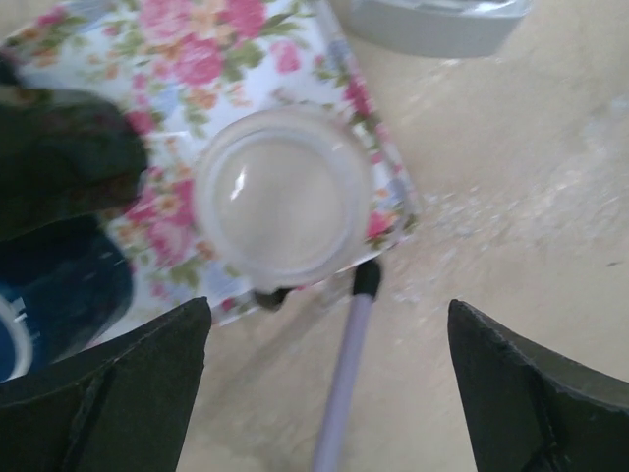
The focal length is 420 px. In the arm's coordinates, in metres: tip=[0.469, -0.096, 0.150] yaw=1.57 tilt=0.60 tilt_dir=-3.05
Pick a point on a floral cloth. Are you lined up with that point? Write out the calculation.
Floral cloth: at (224, 59)
Spot straight below the gripper: (338, 272)
Offset right in the picture ≈ -0.077 m
Offset up in the picture ≈ 0.103 m
Picture right, in the arm's axes = (cos(yaw), sin(yaw)) = (cos(1.57), sin(1.57)) = (0.001, 1.000)
Picture up, in the arm's axes = (-sin(yaw), cos(yaw)) = (-1.000, 0.001)
Move = offset right × picture right + offset up × picture up = -0.077 × (0.001, 1.000) + 0.103 × (-1.000, 0.001) = (-0.103, -0.077) m
Target = tip + move = (0.469, -0.096) + (-0.103, -0.077) = (0.366, -0.173) m
Length of the move = √((-0.103)² + (-0.077)²) = 0.129 m
Lined up (within 0.02 m)? 0.129 ≥ 0.02, so no
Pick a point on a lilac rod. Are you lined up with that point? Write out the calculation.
Lilac rod: at (345, 374)
Spot straight below the gripper: (338, 272)
Offset right in the picture ≈ 0.000 m
Offset up in the picture ≈ -0.076 m
Picture right, in the arm's axes = (cos(yaw), sin(yaw)) = (cos(1.57), sin(1.57)) = (0.001, 1.000)
Picture up, in the arm's axes = (-sin(yaw), cos(yaw)) = (-1.000, 0.001)
Move = offset right × picture right + offset up × picture up = 0.000 × (0.001, 1.000) + (-0.076) × (-1.000, 0.001) = (0.076, 0.000) m
Target = tip + move = (0.469, -0.096) + (0.076, 0.000) = (0.545, -0.096) m
Length of the move = √(0.076² + 0.000²) = 0.076 m
Lined up (within 0.02 m)? 0.076 ≥ 0.02, so no
